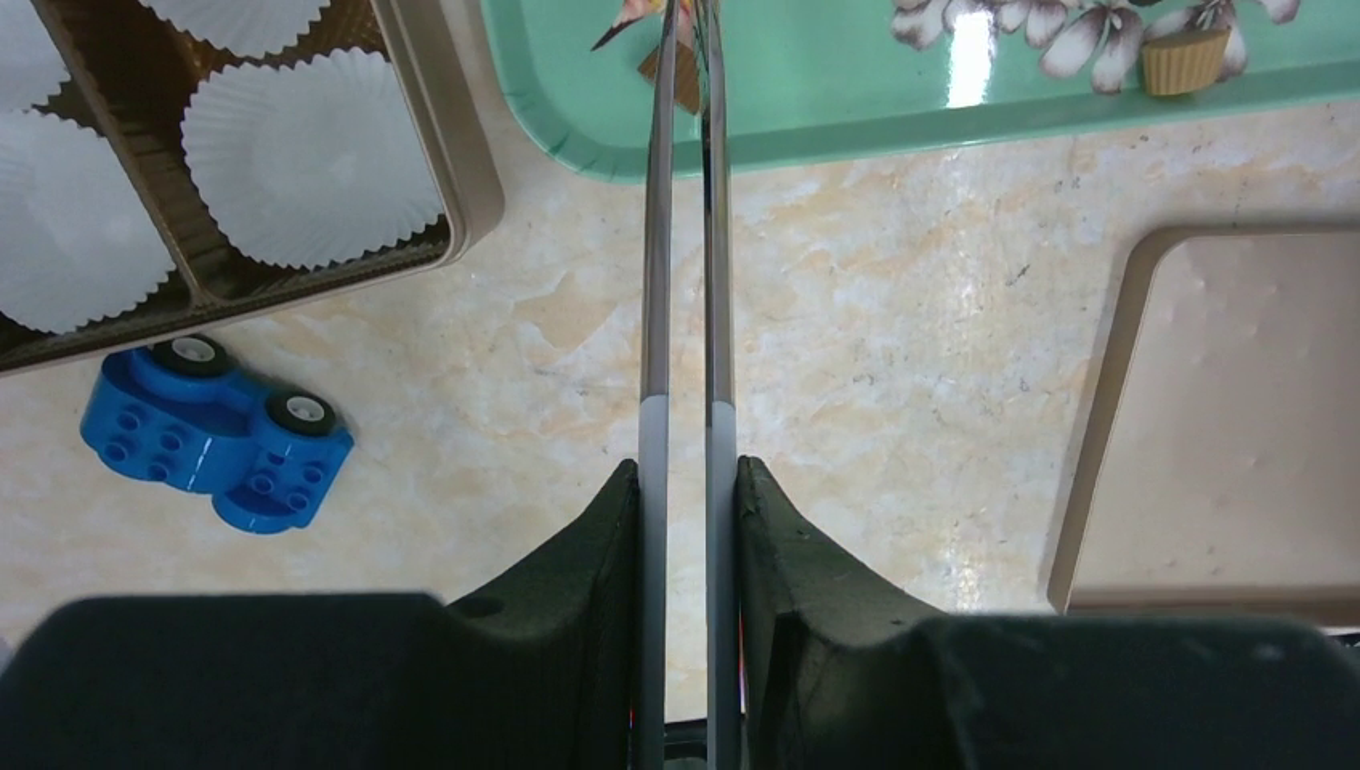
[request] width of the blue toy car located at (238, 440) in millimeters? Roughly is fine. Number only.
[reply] 52
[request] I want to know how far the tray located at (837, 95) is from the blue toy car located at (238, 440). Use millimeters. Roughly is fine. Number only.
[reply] 269
